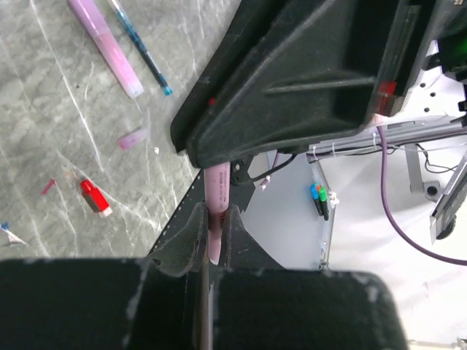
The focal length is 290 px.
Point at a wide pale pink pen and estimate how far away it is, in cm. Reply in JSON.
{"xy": [85, 10], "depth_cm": 29.1}
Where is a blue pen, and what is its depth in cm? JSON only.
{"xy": [147, 56], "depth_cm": 36.5}
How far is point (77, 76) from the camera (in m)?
0.29
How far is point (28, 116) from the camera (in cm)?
24.7
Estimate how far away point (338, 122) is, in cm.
12.3
